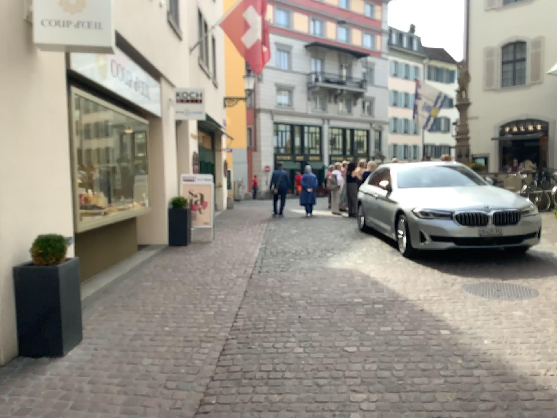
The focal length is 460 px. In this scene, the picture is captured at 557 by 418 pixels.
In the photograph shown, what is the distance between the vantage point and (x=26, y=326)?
3.46 metres

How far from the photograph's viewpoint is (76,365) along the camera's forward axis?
10.8 ft

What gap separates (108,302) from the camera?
486cm

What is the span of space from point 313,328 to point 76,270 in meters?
2.03

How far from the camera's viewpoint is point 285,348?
11.6 feet

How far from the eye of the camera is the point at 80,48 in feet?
13.1

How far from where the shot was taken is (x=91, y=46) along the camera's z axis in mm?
3977

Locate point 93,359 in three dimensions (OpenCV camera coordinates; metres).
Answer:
(-1.34, 1.12, 3.42)

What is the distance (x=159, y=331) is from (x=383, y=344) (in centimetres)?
192

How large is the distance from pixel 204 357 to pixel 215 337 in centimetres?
39

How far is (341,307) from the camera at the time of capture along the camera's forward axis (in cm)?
450

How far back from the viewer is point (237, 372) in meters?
3.18

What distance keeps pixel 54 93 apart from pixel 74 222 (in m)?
1.35

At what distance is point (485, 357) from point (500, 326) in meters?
0.66

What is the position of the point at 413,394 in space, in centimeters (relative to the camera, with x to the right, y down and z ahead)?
(83, 110, 273)

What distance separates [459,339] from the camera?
3498 millimetres

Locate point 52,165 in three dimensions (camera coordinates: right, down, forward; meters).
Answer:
(-1.98, -0.39, 4.11)
